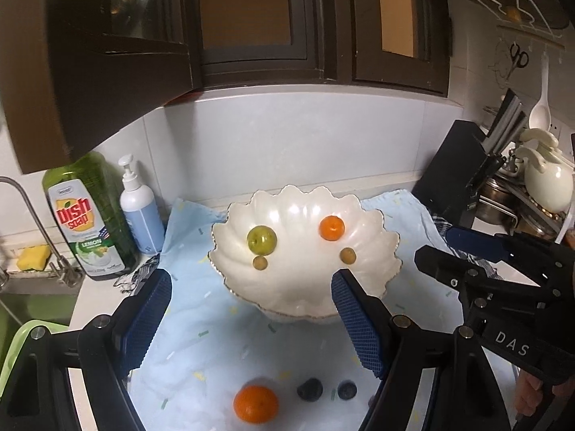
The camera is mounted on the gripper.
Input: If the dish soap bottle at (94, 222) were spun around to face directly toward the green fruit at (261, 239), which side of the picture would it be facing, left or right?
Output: right
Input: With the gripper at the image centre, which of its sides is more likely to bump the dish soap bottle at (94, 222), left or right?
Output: left
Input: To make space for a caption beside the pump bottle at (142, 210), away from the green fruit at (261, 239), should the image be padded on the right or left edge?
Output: left
